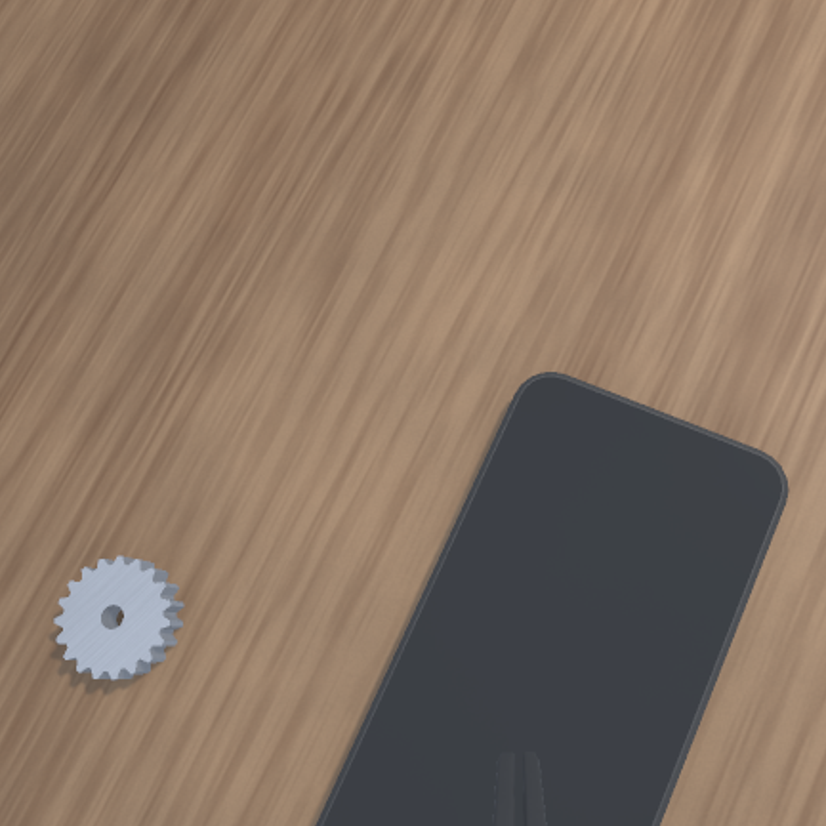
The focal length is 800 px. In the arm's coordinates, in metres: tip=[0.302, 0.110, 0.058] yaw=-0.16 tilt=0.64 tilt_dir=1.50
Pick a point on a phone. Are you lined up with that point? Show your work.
Phone: pixel (554, 660)
Going straight down, the gripper lands at: (544, 712)
Offset right in the picture ≈ 0.003 m
Offset up in the picture ≈ 0.012 m
Picture right, in the arm's axes = (cos(yaw), sin(yaw)) = (cos(-0.16), sin(-0.16)) = (0.987, -0.159)
Picture up, in the arm's axes = (-sin(yaw), cos(yaw)) = (0.159, 0.987)
Move = offset right × picture right + offset up × picture up = 0.003 × (0.987, -0.159) + 0.012 × (0.159, 0.987) = (0.005, 0.011) m
Goal = tip + move = (0.302, 0.110) + (0.005, 0.011) = (0.307, 0.121) m
Length of the move = √(0.005² + 0.011²) = 0.012 m
Lined up (within 0.02 m)? 0.012 < 0.02, so yes
